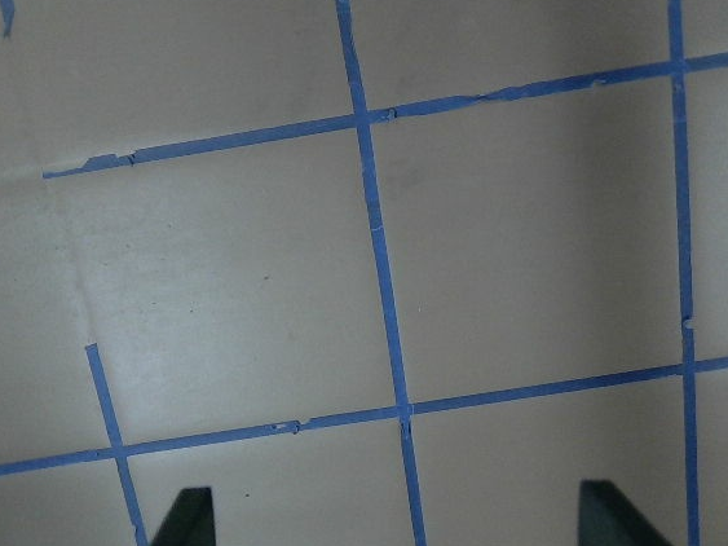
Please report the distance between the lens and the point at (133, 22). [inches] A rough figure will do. The depth is 17 in.
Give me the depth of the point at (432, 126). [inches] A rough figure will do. It's roughly 18 in from the lens.
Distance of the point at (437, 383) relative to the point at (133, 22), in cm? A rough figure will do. ~36 cm
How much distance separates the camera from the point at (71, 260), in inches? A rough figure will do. The camera is 19 in from the point at (71, 260).
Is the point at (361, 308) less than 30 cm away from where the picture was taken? No.
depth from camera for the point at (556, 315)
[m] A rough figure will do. The camera is 0.49 m from the point at (556, 315).
